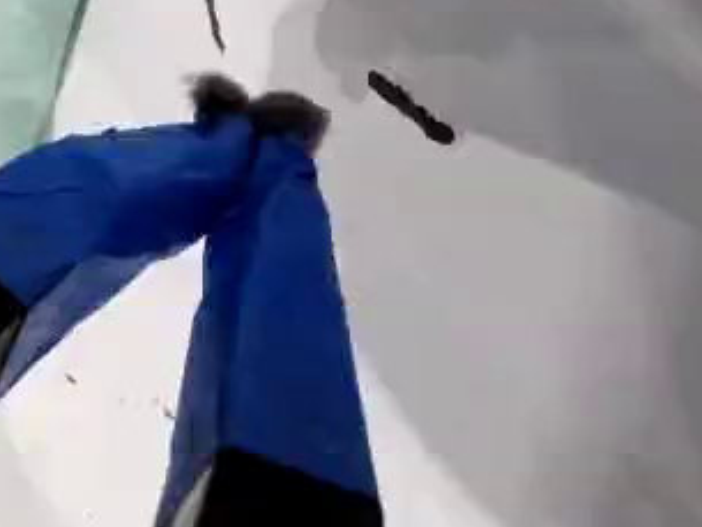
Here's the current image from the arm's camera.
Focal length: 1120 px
### Which is farther away in this picture, point (509, 291) or point (136, 367)?
Point (136, 367)

### In this photo, does point (367, 341) lie less than 40 centimeters from the point the shot was taken from? Reply YES or NO.
YES

### What's the range from the camera to point (424, 461)? (in cm)
18.9 centimeters

### i need the depth for point (406, 298)
(in cm)
18.0 centimeters

### Of point (113, 21) and point (120, 422), which has the smaller depth?
Point (113, 21)

